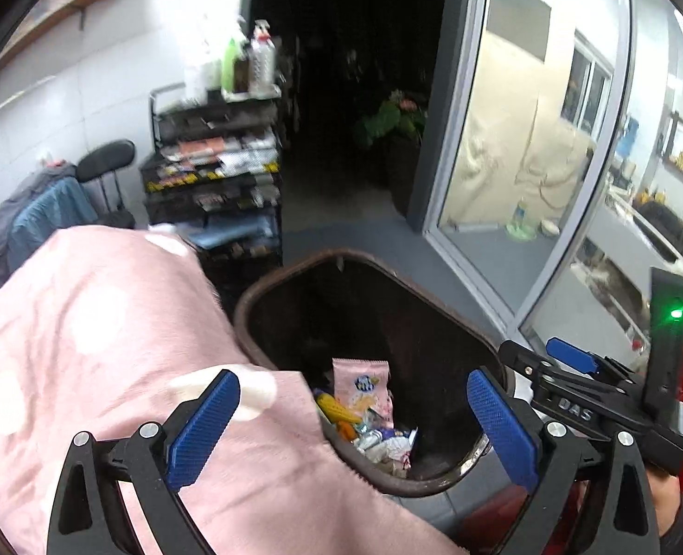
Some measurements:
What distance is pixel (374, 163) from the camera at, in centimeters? 263.0 centimeters
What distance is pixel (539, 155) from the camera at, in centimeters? 146.1 centimeters
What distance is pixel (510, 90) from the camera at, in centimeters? 110.9 centimeters
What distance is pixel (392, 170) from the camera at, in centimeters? 200.9 centimeters
